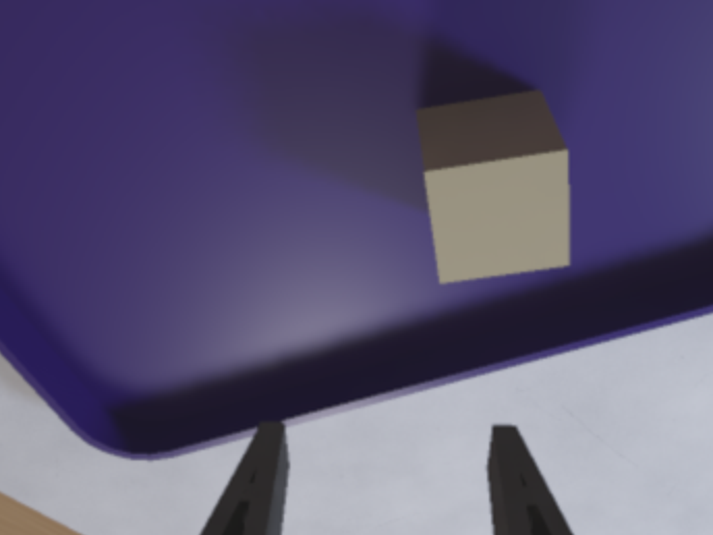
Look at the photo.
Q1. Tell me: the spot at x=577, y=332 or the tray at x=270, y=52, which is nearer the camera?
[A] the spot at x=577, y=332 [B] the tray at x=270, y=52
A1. [B]

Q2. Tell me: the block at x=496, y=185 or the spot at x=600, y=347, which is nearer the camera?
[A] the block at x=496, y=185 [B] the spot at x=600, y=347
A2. [A]

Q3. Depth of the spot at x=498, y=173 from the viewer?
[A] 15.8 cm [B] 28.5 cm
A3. [A]

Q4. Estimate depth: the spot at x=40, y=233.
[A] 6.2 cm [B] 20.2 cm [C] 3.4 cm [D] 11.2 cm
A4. [B]

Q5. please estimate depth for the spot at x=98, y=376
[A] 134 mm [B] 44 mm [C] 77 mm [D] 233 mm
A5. [D]

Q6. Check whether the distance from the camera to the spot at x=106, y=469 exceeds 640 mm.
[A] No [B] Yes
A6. [A]

